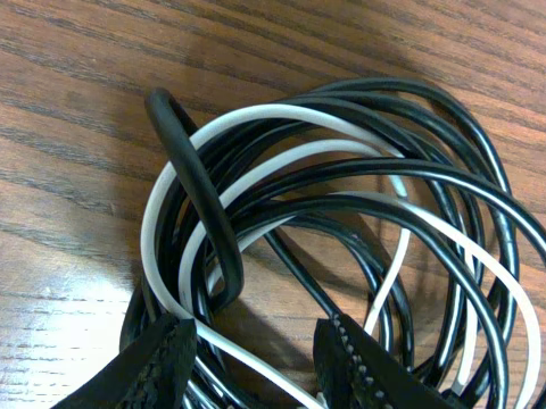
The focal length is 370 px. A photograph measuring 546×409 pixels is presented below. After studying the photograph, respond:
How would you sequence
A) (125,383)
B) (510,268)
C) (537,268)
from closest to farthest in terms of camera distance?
(125,383) → (510,268) → (537,268)

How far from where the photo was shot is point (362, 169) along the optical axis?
0.342 feet

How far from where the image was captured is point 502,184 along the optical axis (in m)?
0.133

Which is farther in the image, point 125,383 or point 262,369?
point 262,369

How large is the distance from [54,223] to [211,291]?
51 millimetres

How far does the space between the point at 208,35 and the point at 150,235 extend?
0.061 m

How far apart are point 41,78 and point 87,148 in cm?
2.2

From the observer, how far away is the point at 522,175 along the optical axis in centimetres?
15.0

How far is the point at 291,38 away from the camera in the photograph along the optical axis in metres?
0.115

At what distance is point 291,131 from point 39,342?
0.332 feet

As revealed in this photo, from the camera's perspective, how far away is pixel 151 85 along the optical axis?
106mm

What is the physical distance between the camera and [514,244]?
12.7 centimetres

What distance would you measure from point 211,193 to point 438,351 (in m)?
0.105

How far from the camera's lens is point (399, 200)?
0.114 meters

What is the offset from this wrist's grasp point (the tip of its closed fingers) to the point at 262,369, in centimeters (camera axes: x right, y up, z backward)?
(0.2, -1.8, -2.0)

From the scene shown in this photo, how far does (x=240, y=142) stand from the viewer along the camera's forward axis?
10.7cm

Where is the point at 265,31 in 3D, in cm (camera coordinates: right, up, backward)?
(-0.2, 5.3, -11.2)

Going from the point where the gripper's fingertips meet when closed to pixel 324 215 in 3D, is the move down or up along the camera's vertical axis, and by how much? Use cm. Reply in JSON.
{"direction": "up", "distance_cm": 3.0}

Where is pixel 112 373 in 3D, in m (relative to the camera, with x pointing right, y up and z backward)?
(-0.028, -0.030, -0.063)

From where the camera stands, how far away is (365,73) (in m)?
0.124

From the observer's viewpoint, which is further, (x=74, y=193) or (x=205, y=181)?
(x=74, y=193)

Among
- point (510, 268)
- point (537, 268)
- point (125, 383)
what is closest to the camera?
point (125, 383)

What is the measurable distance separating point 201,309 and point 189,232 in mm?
24

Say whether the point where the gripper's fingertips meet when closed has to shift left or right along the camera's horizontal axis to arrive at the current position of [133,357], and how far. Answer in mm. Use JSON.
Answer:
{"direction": "left", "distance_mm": 21}

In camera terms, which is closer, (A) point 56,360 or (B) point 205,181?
(B) point 205,181

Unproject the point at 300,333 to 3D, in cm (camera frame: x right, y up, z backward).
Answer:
(1.0, -4.7, -13.5)

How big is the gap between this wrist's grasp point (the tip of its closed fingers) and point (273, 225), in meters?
0.032
